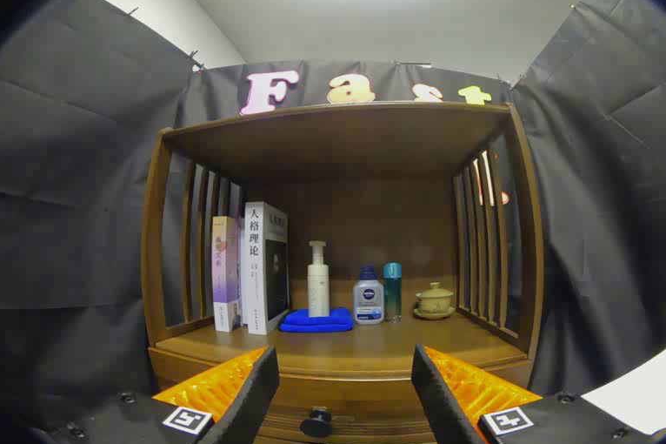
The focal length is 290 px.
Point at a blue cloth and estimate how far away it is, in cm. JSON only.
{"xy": [297, 322], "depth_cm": 49.8}
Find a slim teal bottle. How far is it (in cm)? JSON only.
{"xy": [390, 274], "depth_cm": 56.7}
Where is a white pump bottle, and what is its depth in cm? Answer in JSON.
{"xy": [316, 270], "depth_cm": 56.9}
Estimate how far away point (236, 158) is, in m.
0.511
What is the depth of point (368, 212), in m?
0.687
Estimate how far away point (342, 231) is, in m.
0.684
